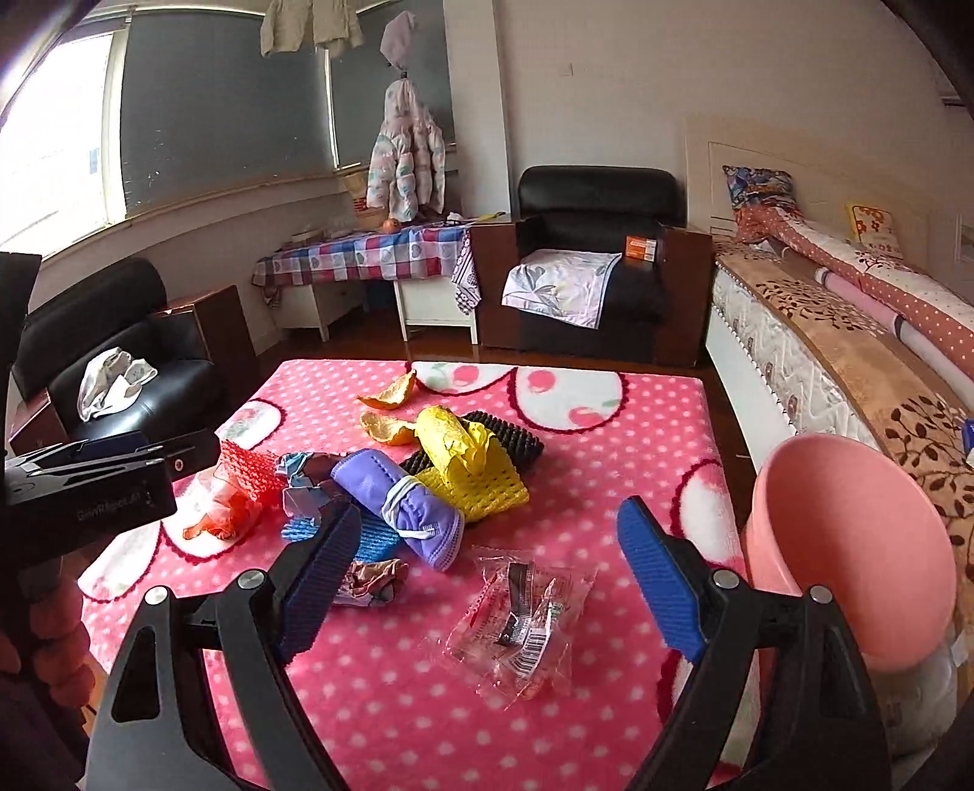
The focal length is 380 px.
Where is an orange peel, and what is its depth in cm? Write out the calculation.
Location: (397, 393)
Opposite edges: (368, 406), (414, 384)
Size in the image = √((414 - 368)² + (406 - 384)²) = 51 px
Real size ≈ 5.3 cm
Depth = focal length · real size / size in the image = 380 · 5.3 / 51 = 39.5 cm
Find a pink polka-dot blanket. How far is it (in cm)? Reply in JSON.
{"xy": [427, 718], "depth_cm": 13.2}
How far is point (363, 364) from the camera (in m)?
0.43
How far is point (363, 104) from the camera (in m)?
1.77
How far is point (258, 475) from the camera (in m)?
0.24
